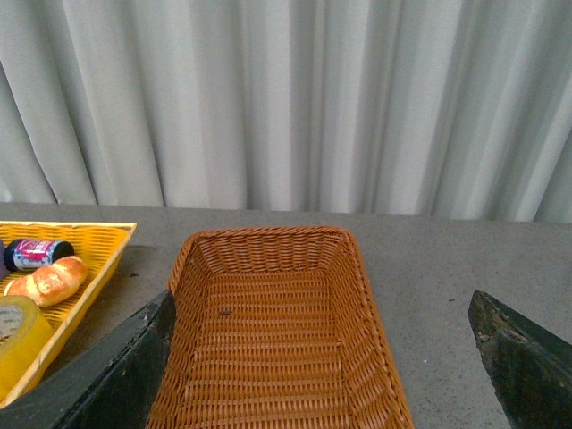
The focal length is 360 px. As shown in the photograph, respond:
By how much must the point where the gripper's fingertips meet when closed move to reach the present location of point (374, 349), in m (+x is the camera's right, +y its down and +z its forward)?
(0.081, 0.111, 0.259)

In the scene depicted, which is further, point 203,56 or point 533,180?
point 533,180

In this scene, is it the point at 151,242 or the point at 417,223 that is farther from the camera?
the point at 417,223

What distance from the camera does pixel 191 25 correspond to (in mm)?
545

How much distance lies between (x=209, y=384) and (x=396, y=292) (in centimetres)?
28.8

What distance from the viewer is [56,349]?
386 millimetres

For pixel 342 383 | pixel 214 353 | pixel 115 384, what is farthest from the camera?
pixel 214 353

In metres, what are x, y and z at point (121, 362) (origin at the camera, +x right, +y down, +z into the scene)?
(-0.034, 0.030, 0.073)

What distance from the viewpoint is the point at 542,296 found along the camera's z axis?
1.677ft

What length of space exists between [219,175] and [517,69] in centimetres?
53.8

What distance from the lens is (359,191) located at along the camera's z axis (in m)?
0.718

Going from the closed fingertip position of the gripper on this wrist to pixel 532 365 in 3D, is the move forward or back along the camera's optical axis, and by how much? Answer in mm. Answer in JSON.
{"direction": "back", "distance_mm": 26}

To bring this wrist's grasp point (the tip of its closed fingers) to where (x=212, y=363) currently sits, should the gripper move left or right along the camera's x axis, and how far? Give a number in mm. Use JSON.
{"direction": "left", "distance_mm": 92}

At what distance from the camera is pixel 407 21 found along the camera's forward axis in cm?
56.7

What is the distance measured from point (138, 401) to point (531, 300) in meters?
0.578

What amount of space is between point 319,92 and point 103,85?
1.218 feet

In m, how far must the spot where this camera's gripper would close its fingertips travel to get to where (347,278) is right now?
0.384

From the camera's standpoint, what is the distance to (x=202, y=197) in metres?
0.730

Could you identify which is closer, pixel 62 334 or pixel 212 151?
pixel 62 334

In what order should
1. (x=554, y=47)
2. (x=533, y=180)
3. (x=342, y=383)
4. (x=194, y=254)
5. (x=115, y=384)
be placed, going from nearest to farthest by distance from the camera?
1. (x=115, y=384)
2. (x=342, y=383)
3. (x=194, y=254)
4. (x=554, y=47)
5. (x=533, y=180)

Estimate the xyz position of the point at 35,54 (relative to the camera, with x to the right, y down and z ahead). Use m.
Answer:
(-0.415, -0.272, 0.582)

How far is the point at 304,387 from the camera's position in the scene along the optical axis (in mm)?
374

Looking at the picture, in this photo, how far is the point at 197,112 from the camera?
2.057ft

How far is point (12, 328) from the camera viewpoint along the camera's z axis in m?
0.378

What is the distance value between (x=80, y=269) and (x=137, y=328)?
49.4 cm

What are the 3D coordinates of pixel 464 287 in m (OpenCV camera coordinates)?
(0.265, 0.102, 0.528)

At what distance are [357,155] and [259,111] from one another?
0.200 metres
